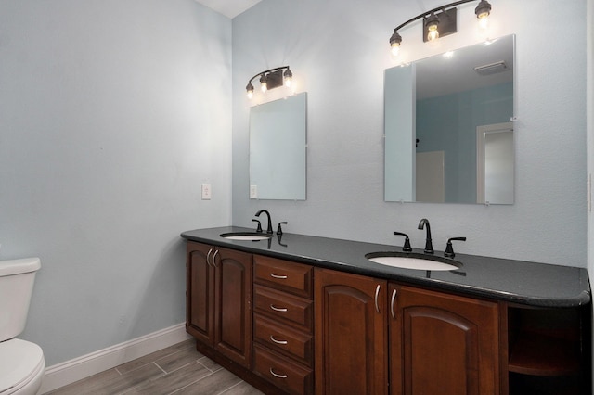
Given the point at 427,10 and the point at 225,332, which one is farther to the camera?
the point at 225,332

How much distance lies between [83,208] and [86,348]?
919 millimetres

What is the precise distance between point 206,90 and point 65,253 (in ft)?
5.38

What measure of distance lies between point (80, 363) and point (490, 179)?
2.65m

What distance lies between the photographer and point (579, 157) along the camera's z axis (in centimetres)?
127

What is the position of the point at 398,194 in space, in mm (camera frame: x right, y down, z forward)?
(603, -19, 1784)

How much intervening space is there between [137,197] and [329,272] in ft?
5.19

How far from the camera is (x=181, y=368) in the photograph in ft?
6.77

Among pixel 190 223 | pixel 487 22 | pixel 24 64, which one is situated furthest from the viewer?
pixel 190 223

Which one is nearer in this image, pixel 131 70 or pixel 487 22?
pixel 487 22

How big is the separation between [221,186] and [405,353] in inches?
81.5

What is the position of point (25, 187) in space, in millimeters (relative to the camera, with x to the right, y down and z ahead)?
(-1564, -56, 1732)

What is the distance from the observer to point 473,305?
1024mm

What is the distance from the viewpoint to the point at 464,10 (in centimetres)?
154

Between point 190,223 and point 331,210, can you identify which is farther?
point 190,223

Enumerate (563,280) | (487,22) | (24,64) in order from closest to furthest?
(563,280)
(487,22)
(24,64)

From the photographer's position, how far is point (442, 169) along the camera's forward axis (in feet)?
5.37

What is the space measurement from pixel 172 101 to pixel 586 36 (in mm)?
2486

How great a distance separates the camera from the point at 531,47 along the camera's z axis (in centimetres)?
138

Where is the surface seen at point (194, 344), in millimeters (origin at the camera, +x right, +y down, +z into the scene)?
(-826, 1185, 2424)

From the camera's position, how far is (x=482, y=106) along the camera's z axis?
4.96 ft

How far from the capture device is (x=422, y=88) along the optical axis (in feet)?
5.58

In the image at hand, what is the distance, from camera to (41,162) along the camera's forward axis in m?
1.78
